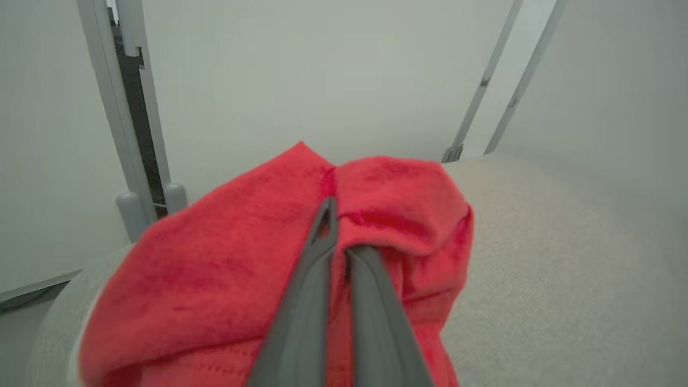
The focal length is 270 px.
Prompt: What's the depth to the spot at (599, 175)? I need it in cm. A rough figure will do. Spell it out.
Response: Seventy-three centimetres

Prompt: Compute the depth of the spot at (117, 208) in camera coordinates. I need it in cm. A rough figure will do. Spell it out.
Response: Fifty-one centimetres

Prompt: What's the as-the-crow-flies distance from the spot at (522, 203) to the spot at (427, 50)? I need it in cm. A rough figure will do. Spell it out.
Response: Fifty-two centimetres

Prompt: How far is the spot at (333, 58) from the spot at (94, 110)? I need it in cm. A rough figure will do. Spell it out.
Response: Forty-six centimetres

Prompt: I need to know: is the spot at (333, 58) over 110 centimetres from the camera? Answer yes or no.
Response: No

